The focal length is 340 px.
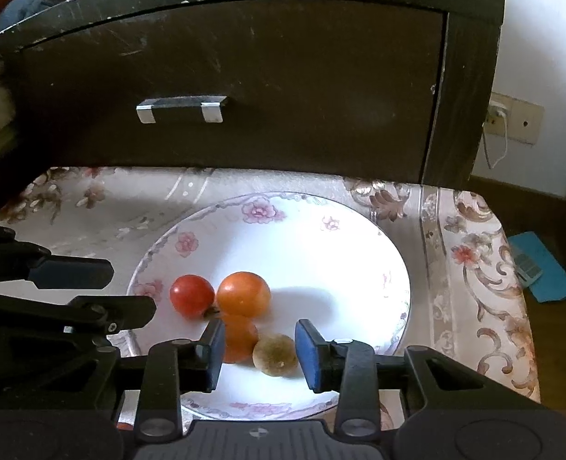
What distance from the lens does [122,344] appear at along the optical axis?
0.220 m

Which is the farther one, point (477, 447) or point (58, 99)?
point (58, 99)

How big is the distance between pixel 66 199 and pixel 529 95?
832 mm

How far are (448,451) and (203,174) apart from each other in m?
0.331

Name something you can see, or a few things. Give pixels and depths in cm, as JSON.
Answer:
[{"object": "dark drawer", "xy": [259, 80], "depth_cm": 27.8}]

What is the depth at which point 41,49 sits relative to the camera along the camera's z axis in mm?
284

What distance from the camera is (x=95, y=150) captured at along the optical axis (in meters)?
0.364

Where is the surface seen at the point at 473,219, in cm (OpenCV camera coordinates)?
(18.0, -1.1, 28.6)

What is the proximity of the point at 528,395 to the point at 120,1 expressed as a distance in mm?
453

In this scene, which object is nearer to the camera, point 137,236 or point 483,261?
point 483,261

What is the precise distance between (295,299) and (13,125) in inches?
18.50

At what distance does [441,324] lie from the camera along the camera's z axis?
0.213 meters

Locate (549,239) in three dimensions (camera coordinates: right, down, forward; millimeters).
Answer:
(683, 15, 680)

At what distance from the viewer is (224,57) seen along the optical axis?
0.269m

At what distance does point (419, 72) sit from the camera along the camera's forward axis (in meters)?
0.241

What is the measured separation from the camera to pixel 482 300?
0.223 metres

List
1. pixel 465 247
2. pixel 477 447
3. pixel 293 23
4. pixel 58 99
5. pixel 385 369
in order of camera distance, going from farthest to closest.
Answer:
pixel 58 99, pixel 465 247, pixel 293 23, pixel 385 369, pixel 477 447

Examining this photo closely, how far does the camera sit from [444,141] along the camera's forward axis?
0.890 feet
